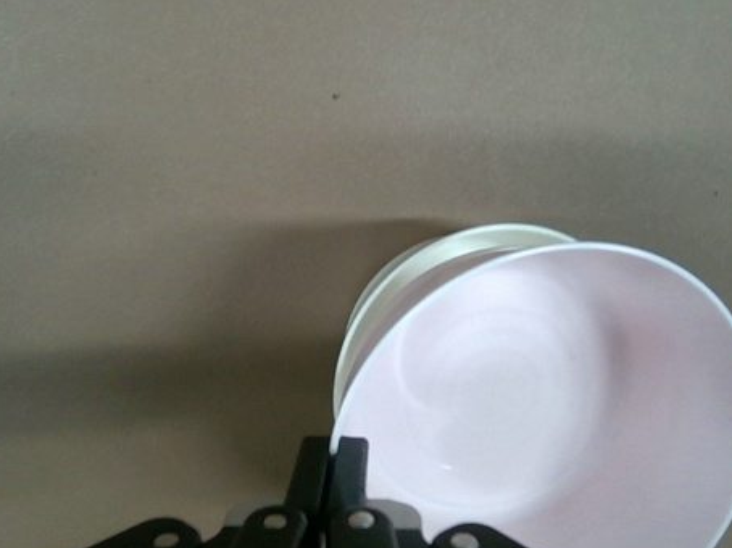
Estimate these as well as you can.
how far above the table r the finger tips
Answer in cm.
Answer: roughly 8.9 cm
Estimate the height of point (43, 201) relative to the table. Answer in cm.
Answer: roughly 0.0 cm
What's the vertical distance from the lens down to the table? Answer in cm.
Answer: roughly 23.7 cm
